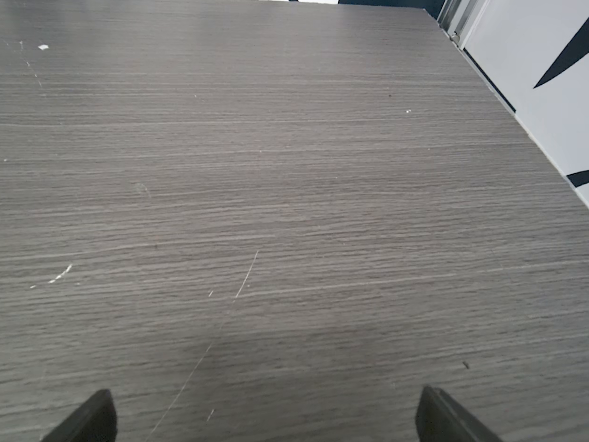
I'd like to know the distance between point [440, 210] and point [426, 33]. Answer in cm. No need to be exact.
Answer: roughly 26 cm
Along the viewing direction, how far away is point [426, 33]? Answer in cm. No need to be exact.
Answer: 38 cm or so.
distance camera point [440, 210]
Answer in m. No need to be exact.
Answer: Approximately 0.22 m.
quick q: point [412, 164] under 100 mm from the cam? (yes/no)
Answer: No
